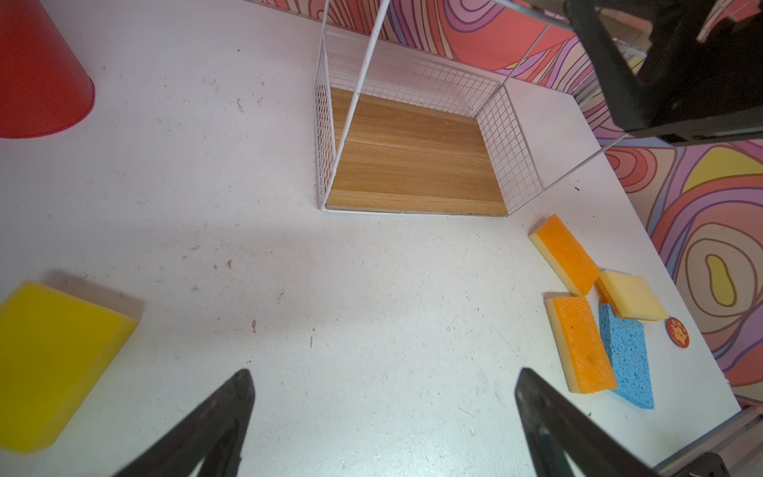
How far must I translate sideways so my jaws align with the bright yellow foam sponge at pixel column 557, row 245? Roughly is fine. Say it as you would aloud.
Two hundred eighty-eight millimetres to the right
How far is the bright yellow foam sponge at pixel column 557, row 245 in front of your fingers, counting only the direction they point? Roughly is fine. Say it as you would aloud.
Three hundred eighteen millimetres
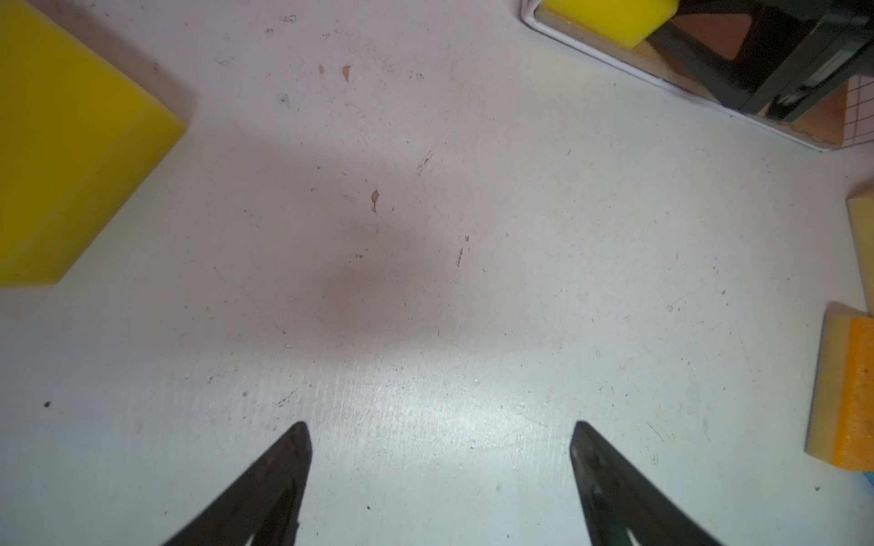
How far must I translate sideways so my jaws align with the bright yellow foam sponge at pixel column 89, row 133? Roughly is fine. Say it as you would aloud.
One hundred twenty-nine millimetres to the left
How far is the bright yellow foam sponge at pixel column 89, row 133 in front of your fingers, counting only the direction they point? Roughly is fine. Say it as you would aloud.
Sixty-three millimetres
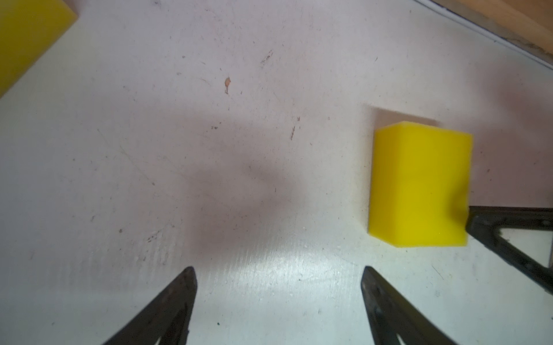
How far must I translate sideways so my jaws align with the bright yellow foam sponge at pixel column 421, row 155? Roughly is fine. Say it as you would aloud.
One hundred ten millimetres to the right
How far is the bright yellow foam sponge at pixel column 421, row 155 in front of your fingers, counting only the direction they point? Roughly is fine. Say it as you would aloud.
Seventy-three millimetres
